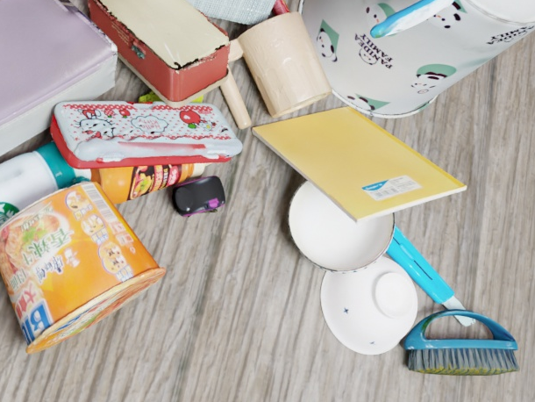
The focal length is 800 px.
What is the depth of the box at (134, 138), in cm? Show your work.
Edge pixels: (50, 133), (235, 133)
Physical span parallel to the image plane ≈ 19.2 cm
Span in pixels = 235 - 50 = 185 px
Distance from the camera = focal length * physical span / span in pixels = 800 * 19.2 / 185 = 83.0 cm
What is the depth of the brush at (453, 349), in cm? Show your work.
Edge pixels: (402, 344), (517, 344)
Physical span parallel to the image plane ≈ 13.2 cm
Span in pixels = 517 - 402 = 115 px
Distance from the camera = focal length * physical span / span in pixels = 800 * 13.2 / 115 = 91.8 cm
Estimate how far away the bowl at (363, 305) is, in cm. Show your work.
Edge pixels: (382, 255), (382, 353)
Physical span parallel to the image plane ≈ 11.0 cm
Span in pixels = 353 - 255 = 98 px
Distance from the camera = focal length * physical span / span in pixels = 800 * 11.0 / 98 = 89.8 cm
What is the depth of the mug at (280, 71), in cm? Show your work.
Edge pixels: (258, 23), (296, 111)
Physical span parallel to the image plane ≈ 11.4 cm
Span in pixels = sqrt((296 - 258)^2 + (111 - 23)^2) = 96 px
Distance from the camera = focal length * physical span / span in pixels = 800 * 11.4 / 96 = 95.0 cm
